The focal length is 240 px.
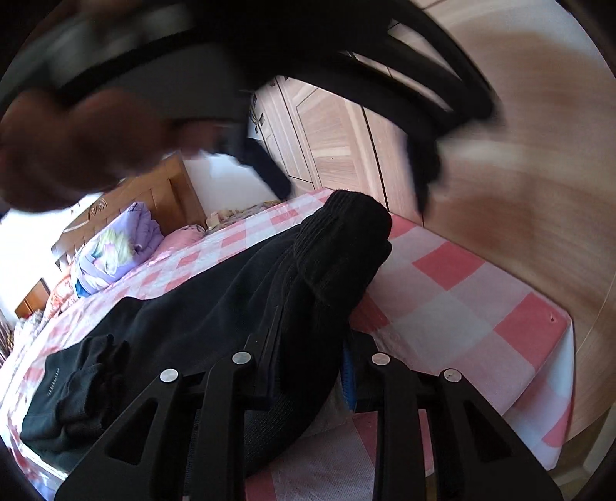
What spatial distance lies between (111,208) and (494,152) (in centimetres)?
221.1

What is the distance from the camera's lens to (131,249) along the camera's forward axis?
106.3cm

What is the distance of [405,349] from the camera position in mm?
148

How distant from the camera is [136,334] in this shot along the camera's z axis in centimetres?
23.8

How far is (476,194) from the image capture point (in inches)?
6.39

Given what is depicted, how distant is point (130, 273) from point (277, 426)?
4.468ft

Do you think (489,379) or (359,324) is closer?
(489,379)

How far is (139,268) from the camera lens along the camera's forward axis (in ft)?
3.49

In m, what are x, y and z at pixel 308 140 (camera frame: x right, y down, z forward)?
(-0.004, -0.290, 0.551)

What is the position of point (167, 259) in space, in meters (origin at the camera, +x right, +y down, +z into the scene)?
(-0.374, 0.012, 0.545)

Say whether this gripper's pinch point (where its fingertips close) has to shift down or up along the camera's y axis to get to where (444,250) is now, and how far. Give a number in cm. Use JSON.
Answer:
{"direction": "up", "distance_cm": 4.2}

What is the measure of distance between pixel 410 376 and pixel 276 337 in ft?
0.18

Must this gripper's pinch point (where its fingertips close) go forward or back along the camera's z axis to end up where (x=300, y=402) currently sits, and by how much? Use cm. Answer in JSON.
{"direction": "back", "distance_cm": 2.4}

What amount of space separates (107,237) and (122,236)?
5.13 inches

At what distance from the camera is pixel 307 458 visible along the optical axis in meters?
0.10

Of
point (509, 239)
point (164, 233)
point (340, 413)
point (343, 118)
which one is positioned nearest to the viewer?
point (340, 413)

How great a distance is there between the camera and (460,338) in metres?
0.14

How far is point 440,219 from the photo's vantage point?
22.8cm

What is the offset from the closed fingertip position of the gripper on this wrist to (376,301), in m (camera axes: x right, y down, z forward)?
(0.057, 0.003, 0.070)

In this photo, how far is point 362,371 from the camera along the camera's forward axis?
76 millimetres

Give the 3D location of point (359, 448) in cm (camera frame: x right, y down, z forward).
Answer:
(2.8, 10.9, 9.9)

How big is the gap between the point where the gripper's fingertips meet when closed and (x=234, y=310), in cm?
11.2

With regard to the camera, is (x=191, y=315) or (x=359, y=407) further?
(x=191, y=315)

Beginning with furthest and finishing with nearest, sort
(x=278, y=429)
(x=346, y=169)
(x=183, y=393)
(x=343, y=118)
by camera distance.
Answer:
1. (x=346, y=169)
2. (x=343, y=118)
3. (x=278, y=429)
4. (x=183, y=393)

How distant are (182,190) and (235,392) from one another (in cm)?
184.8

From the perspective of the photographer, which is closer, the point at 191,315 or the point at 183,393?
the point at 183,393

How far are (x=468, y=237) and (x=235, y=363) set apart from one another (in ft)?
0.74
